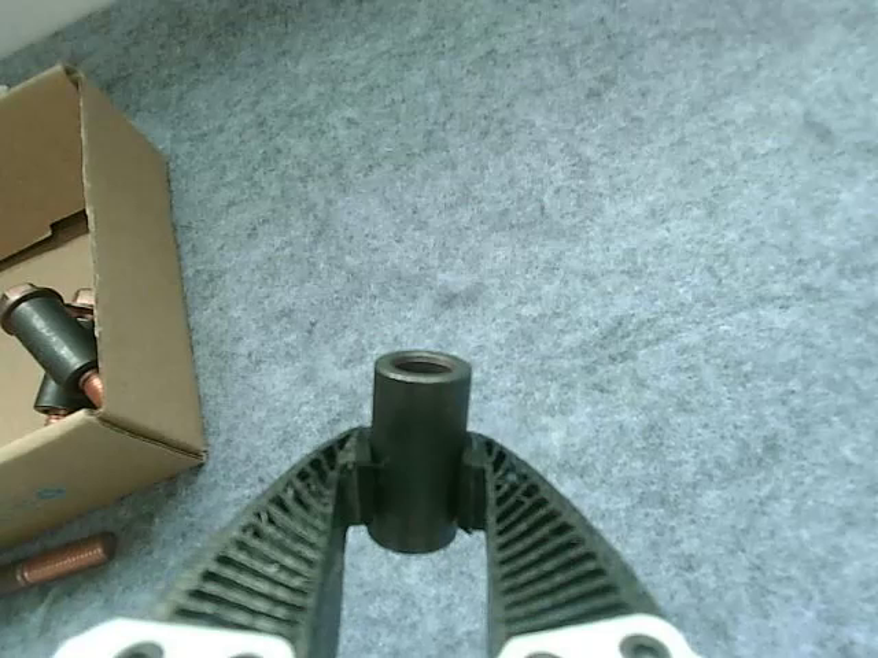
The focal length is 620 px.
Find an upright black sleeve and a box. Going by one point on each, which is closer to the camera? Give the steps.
Upright black sleeve: at (421, 396), depth ≈ 10.9 cm
Box: at (132, 274), depth ≈ 20.9 cm
Compare the depths: 10.9 < 20.9
Closer to the camera: upright black sleeve
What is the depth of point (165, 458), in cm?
19.7
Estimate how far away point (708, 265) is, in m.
0.188
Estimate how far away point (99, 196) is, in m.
0.209
